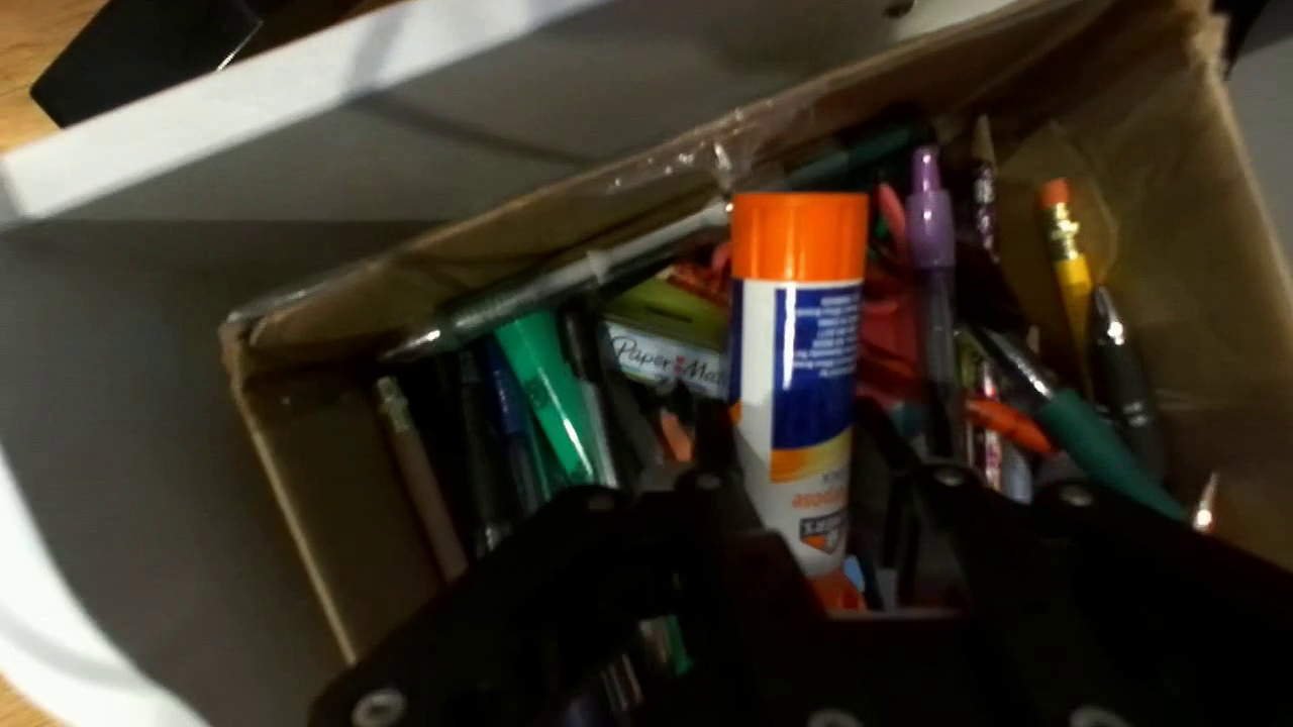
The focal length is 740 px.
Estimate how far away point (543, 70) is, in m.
0.145
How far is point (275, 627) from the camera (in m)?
0.154
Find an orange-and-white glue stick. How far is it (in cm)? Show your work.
Position in the image: (799, 322)
Endpoints: (728, 396), (852, 402)
Span in the image = √((852 - 728)² + (402 - 396)²) = 124 px
Real span ≈ 2.3 cm
Depth = focal length · real span / span in the image = 740 · 2.3 / 124 = 13.7 cm
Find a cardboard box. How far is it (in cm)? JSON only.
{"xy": [317, 453], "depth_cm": 15.8}
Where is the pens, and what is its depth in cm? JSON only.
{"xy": [932, 241], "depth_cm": 16.6}
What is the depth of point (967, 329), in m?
0.178
